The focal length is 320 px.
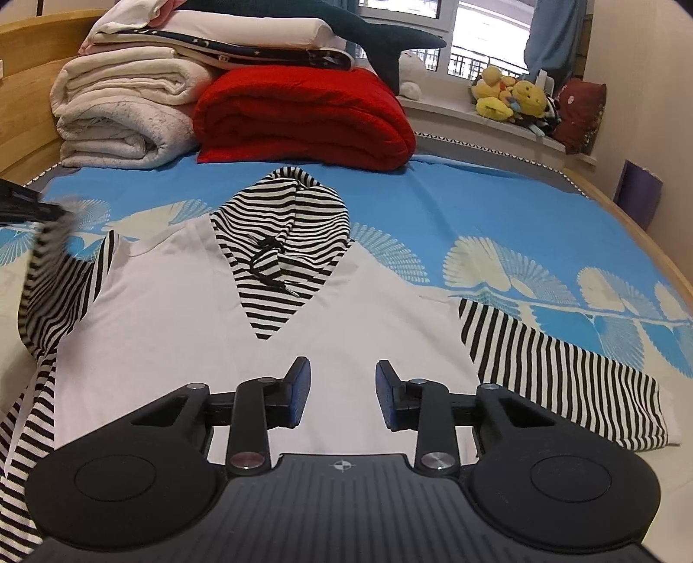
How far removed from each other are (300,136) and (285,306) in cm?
54.0

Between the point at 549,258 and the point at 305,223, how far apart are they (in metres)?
0.504

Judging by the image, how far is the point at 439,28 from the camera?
1506mm

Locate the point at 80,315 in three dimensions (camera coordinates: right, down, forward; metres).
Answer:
(-0.358, 0.032, 0.332)

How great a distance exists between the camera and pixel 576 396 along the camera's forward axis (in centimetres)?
32.2

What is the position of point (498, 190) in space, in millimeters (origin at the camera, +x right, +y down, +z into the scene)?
(451, -293, 833)

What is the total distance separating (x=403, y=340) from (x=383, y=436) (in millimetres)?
129

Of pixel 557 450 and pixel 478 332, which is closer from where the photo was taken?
pixel 557 450

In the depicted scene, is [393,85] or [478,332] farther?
[393,85]

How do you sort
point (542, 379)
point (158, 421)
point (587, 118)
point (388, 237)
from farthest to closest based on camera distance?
point (587, 118) > point (388, 237) > point (542, 379) > point (158, 421)

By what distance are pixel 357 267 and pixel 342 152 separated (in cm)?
45.6

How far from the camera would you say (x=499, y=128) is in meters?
1.140

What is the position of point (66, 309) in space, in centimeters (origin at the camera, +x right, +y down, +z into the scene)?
(-40.3, 2.7, 34.1)

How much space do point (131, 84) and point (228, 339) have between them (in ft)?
2.826

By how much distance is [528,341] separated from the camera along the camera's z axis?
396 millimetres

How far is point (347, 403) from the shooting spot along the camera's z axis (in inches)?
12.19

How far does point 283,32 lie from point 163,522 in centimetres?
95.4

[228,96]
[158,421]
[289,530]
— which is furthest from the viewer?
[228,96]

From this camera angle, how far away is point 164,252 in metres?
0.450

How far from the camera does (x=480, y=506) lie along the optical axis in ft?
0.141

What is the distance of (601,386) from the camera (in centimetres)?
33.7

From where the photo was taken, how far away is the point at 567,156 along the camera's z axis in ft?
3.781

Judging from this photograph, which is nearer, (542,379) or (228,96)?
(542,379)
